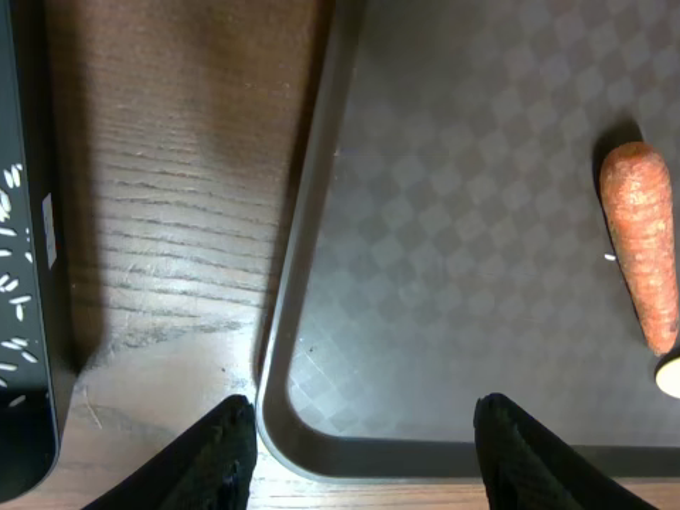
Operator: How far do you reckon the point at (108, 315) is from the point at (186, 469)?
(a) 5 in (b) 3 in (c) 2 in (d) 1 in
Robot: (a)
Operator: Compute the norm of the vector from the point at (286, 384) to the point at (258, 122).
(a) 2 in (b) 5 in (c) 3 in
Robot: (b)
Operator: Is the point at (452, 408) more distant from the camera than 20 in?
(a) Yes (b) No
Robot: (b)
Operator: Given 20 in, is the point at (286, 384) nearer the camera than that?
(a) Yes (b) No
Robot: (a)
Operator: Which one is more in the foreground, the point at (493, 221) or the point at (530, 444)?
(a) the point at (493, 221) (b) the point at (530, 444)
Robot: (b)
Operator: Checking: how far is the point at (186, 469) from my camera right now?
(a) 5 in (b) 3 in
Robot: (b)
